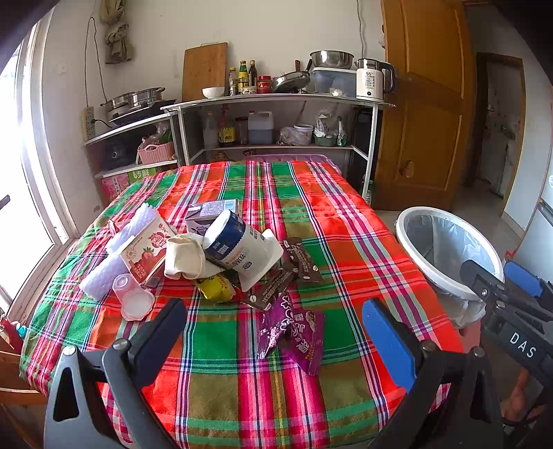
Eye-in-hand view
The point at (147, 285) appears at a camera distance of twenty-two centimetres.
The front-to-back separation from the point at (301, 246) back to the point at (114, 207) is fourteen centimetres.
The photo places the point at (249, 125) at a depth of one hundred eighteen centimetres.
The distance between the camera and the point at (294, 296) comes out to twenty-two centimetres.
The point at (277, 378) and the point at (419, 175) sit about one hundred fifty-two centimetres from each other.
